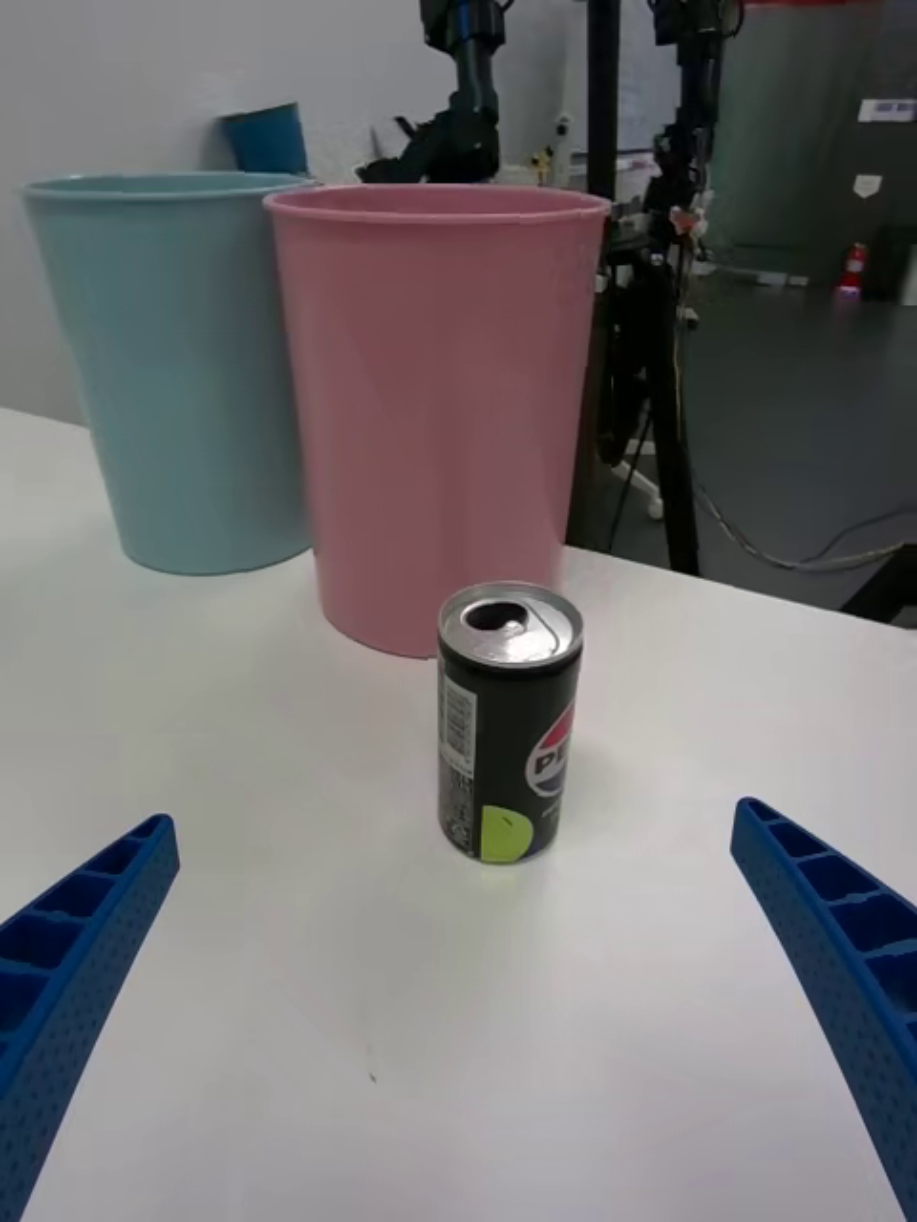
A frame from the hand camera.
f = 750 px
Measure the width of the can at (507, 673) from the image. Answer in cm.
Approximately 4.8 centimeters
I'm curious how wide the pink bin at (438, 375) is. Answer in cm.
Approximately 13.9 centimeters
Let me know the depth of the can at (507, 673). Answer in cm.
Approximately 25.0 centimeters
